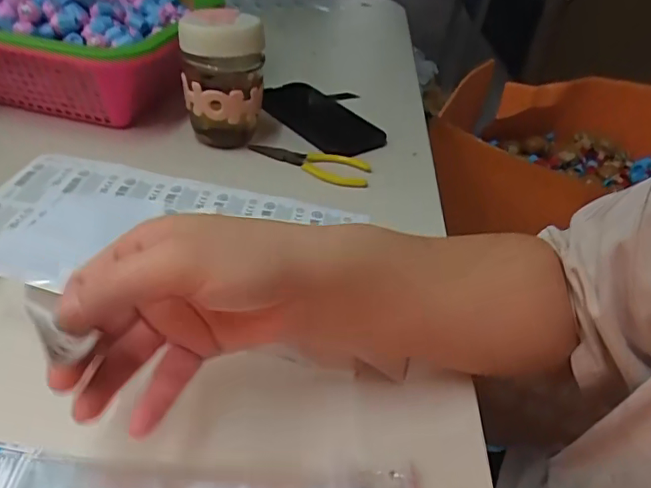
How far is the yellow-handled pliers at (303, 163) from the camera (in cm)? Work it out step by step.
Edges: (249, 149), (371, 167)
Physical size across the line of sight ≈ 13.2 cm
Size in pixels = sqrt((371 - 249)^2 + (167 - 149)^2) = 123 px
Focal length ≈ 530 px
Distance from the camera = focal length * physical size / size in pixels = 530 * 13.2 / 123 = 56.9 cm
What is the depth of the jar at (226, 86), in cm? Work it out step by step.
Edges: (221, 8), (221, 148)
Physical size across the line of sight ≈ 14.8 cm
Size in pixels = 148 - 8 = 140 px
Distance from the camera = focal length * physical size / size in pixels = 530 * 14.8 / 140 = 56.0 cm
